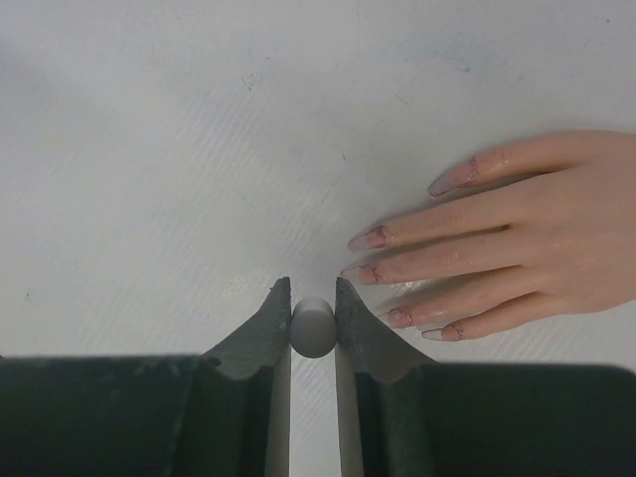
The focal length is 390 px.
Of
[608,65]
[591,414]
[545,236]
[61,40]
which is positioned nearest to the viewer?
[591,414]

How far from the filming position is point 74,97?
225 mm

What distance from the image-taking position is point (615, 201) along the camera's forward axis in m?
0.166

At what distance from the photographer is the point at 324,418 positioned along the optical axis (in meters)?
0.225

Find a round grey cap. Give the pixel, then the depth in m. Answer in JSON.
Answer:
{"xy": [315, 329], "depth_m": 0.120}

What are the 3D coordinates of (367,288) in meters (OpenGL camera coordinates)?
(0.027, -0.025, -0.217)

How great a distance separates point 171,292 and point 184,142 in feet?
0.287

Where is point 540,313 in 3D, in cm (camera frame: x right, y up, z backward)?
(10.5, -3.3, -18.4)

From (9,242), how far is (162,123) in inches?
4.83

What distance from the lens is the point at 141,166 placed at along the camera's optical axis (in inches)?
8.83

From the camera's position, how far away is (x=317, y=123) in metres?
0.213

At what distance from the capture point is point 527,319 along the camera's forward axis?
186 millimetres

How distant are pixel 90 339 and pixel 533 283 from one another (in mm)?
249

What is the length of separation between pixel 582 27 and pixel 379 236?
148 millimetres

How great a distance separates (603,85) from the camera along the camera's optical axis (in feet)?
0.646

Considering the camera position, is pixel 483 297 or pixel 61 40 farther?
pixel 61 40

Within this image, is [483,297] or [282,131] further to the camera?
[282,131]

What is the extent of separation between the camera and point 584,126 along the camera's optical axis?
0.199 meters
